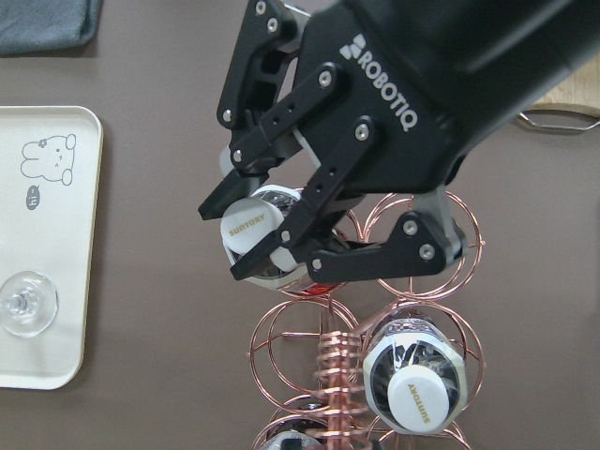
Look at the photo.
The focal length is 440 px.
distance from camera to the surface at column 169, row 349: 0.458 m
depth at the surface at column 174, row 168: 0.483 m
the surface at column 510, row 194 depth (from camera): 0.452 m
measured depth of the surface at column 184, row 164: 0.483 m
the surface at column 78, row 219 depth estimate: 0.483 m
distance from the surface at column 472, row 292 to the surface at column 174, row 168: 0.343 m
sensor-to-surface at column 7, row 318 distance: 0.470 m
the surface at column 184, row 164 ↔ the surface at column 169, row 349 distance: 0.199 m
